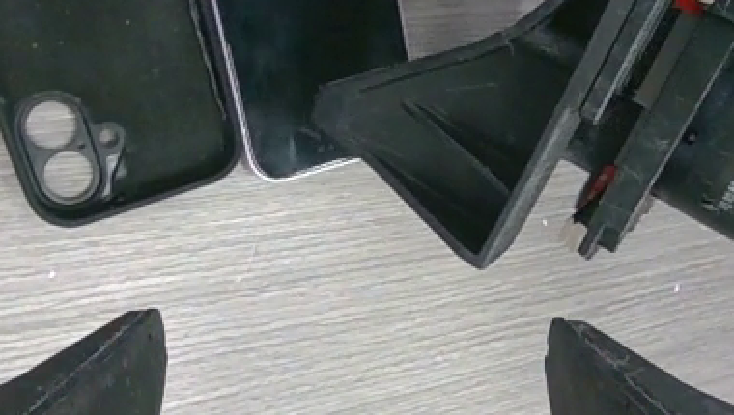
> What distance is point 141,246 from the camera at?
approx. 30.2 centimeters
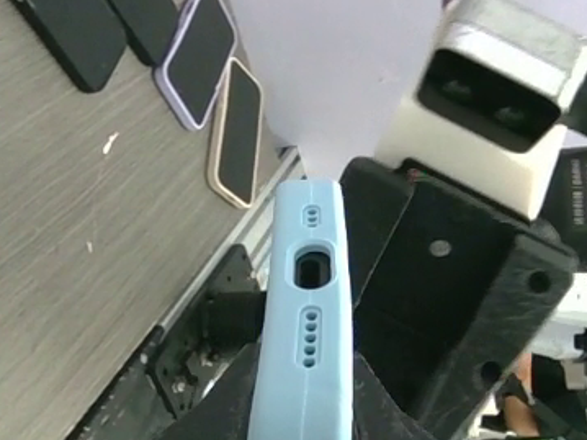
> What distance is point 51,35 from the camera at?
approx. 51.4 centimeters
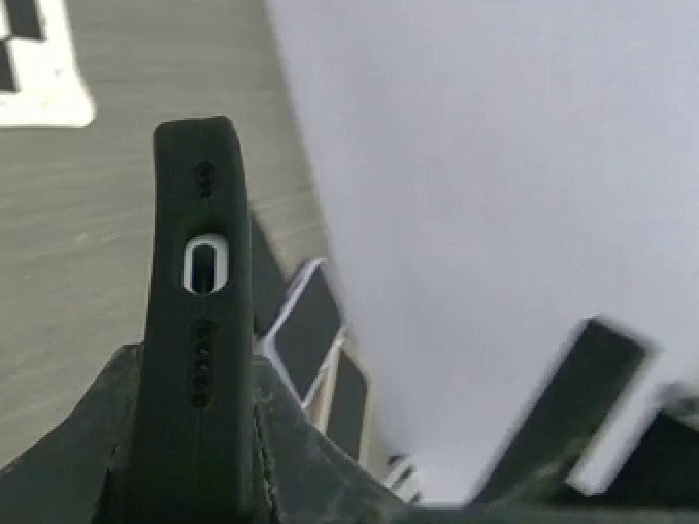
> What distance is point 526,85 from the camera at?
approx. 84.8 centimeters
